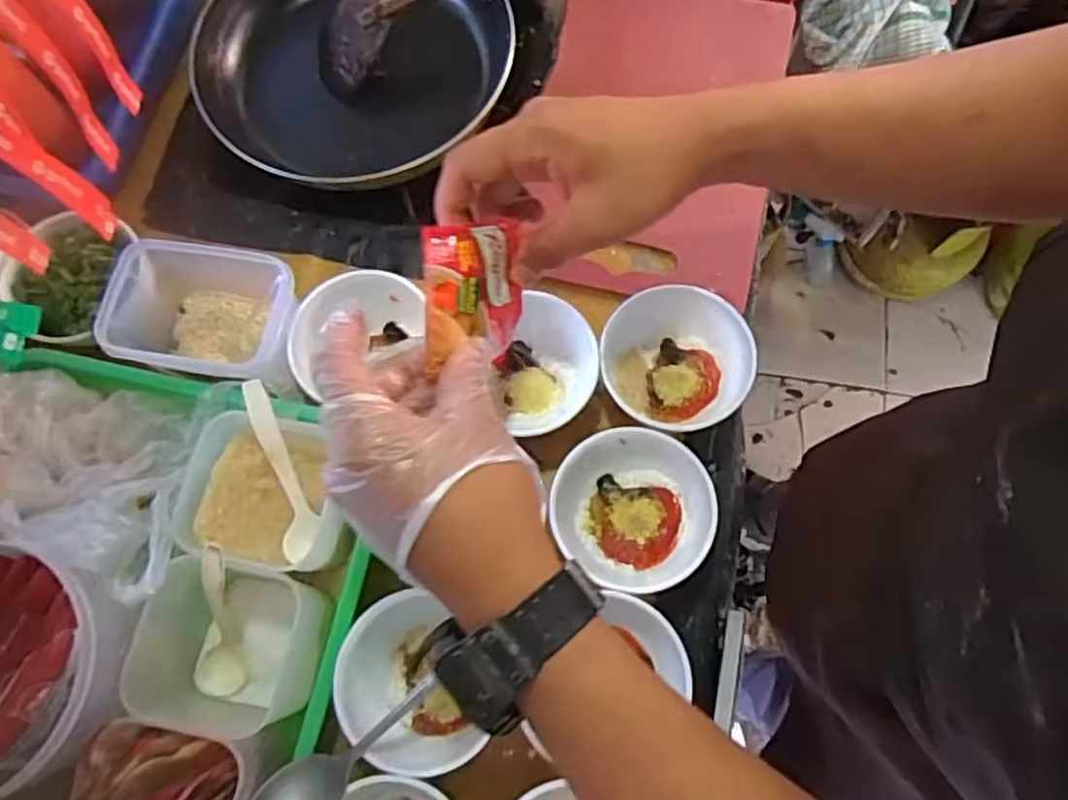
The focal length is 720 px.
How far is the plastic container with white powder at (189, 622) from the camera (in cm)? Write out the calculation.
Opposite edges: (134, 629), (316, 676)
Real span ≈ 10.6 cm
Span in pixels = √((316 − 134)² + (676 − 629)²) = 188 px
Depth = focal length × real span ÷ span in pixels = 720 × 10.6 ÷ 188 = 40.6 cm
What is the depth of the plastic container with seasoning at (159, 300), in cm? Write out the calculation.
Opposite edges: (104, 292), (291, 324)
Real span ≈ 12.3 cm
Span in pixels = √((291 − 104)² + (324 − 292)²) = 190 px
Depth = focal length × real span ÷ span in pixels = 720 × 12.3 ÷ 190 = 46.6 cm
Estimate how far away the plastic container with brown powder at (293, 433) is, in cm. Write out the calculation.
Opposite edges: (171, 525), (345, 526)
Real span ≈ 10.1 cm
Span in pixels = √((345 − 171)² + (526 − 525)²) = 174 px
Depth = focal length × real span ÷ span in pixels = 720 × 10.1 ÷ 174 = 41.8 cm
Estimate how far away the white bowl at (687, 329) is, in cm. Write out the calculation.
Opposite edges: (600, 358), (757, 359)
Real span ≈ 10.1 cm
Span in pixels = √((757 − 600)² + (359 − 358)²) = 157 px
Depth = focal length × real span ÷ span in pixels = 720 × 10.1 ÷ 157 = 46.3 cm
